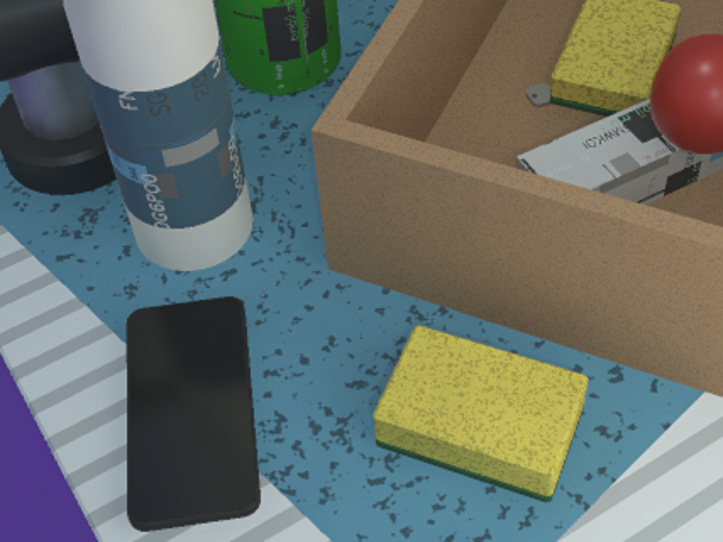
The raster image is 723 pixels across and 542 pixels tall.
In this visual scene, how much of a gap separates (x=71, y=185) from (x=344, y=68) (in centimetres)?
21.2

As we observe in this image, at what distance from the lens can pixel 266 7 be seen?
2.540 ft

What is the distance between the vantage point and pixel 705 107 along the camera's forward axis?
2.211ft

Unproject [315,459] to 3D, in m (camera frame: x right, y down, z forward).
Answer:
(-0.025, 0.103, 0.656)

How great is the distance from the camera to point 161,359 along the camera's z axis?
2.276ft

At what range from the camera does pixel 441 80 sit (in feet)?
2.604

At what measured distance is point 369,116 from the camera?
26.97 inches

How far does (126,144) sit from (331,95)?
8.35 inches

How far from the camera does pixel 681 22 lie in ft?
2.836

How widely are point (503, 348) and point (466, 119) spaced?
0.189 metres

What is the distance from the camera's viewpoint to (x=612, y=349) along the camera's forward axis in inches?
26.66

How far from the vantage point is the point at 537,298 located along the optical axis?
2.204ft

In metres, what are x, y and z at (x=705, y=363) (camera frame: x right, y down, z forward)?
(0.188, 0.051, 0.650)

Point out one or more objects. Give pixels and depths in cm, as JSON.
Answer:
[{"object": "phone", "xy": [190, 415], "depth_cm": 66.9}, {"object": "sponge", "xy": [613, 53], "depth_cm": 80.3}]
